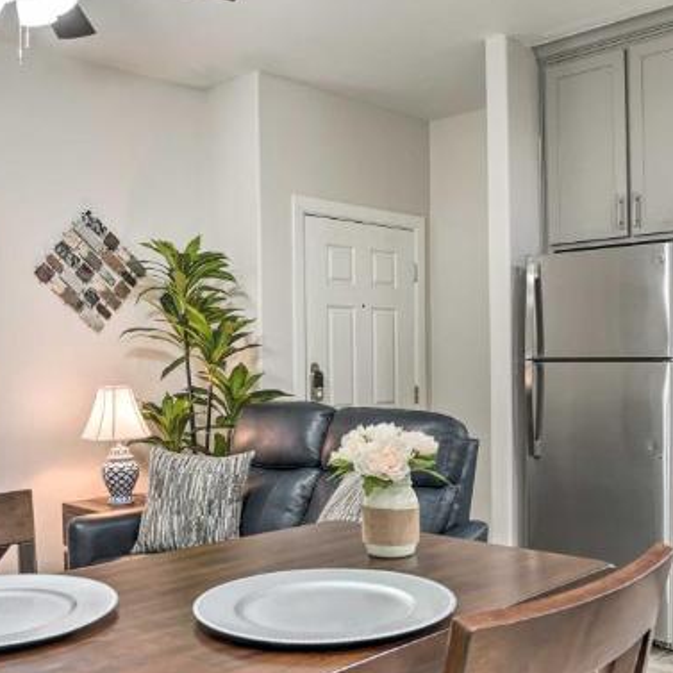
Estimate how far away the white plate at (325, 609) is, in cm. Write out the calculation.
Edge pixels: (192, 609), (456, 609)
True span ≈ 38.5 cm
Span in the image = 456 - 192 = 264 px
Focal length ≈ 890 px
Depth = focal length * true span / span in the image = 890 * 38.5 / 264 = 129.8 cm
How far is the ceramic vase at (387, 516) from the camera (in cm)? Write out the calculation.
Edge pixels: (390, 483), (390, 559)
True span ≈ 14.2 cm
Span in the image = 559 - 483 = 76 px
Depth = focal length * true span / span in the image = 890 * 14.2 / 76 = 166.3 cm
